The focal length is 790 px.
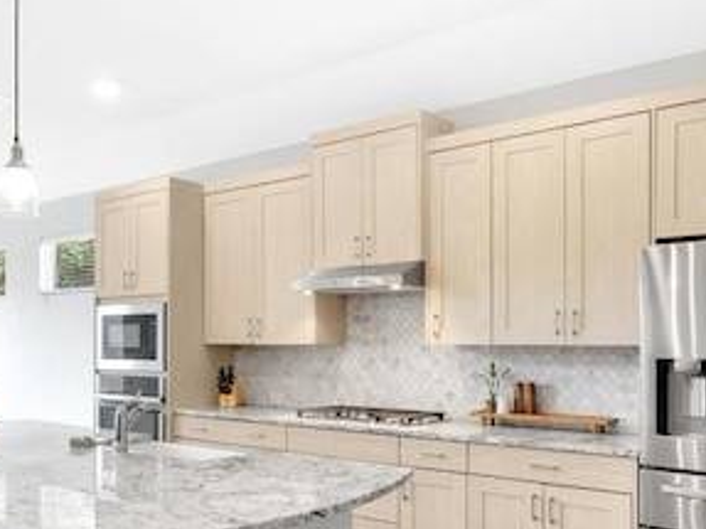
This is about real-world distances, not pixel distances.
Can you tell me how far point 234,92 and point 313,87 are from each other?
1.92 ft

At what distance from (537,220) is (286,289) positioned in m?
1.62

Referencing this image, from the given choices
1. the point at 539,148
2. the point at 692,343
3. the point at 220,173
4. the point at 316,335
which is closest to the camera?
the point at 692,343

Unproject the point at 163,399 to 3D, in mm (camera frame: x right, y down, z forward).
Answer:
(-1271, 906, 5088)

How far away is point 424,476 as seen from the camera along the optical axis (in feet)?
13.2

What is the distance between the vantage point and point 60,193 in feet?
22.0

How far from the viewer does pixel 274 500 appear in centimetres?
206

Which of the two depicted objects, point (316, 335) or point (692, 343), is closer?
point (692, 343)

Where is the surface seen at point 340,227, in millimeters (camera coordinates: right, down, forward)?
(-90, -201, 4691)

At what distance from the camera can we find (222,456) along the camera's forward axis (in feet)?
9.18

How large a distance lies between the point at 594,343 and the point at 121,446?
2.25 m

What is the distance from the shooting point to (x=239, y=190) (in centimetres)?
529

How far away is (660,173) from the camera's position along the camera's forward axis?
375 centimetres

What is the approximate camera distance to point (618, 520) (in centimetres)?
348

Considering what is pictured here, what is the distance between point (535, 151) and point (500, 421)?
4.54ft

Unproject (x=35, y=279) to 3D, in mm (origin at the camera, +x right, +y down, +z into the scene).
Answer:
(-2928, 122, 6932)

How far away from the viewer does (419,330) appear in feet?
15.6

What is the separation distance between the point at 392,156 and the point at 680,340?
1.81m

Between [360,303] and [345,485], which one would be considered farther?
[360,303]

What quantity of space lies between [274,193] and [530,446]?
7.61 ft

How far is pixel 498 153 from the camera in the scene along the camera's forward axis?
422 centimetres

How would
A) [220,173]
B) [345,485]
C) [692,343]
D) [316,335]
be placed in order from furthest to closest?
[220,173] → [316,335] → [692,343] → [345,485]

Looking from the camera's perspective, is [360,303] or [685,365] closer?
[685,365]
